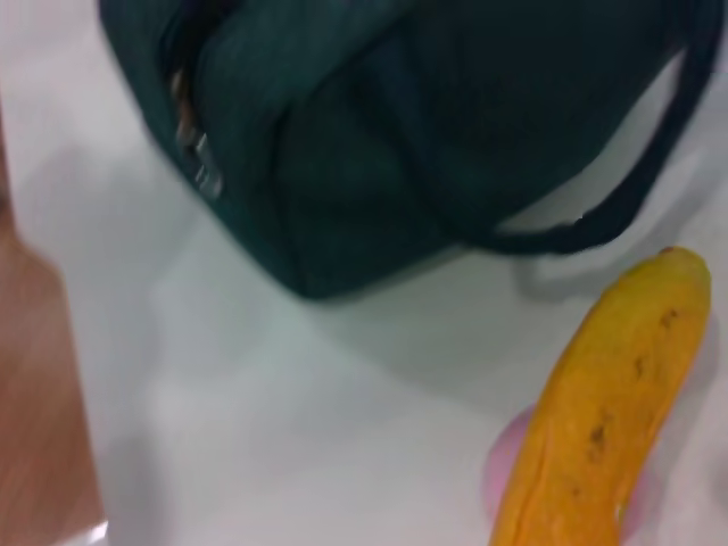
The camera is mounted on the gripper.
Could you tell me how far apart the spot at pixel (183, 265) and the spot at pixel (522, 346) really are (centimeters)? Just the number.
20.6
Camera-wise, the spot at pixel (206, 239) or the spot at pixel (264, 496), which is closer?
spot at pixel (264, 496)
I want to know how far the spot at pixel (523, 309) is from the camera. Answer in centimeters. Just the number.
35.9
If I'm looking through this camera, how far away is the spot at pixel (237, 380) (centimeters)? Just the number.
37.3
Please report the distance between the lens and the spot at pixel (522, 346). Answer in centimeters. Just the number.
34.9
What's the camera's distance to the spot at pixel (209, 253) (centimeters)? Just the number.
41.8
Can you tell how far the spot at pixel (183, 265) is from the camera (centimeters)? Just the number.
41.8
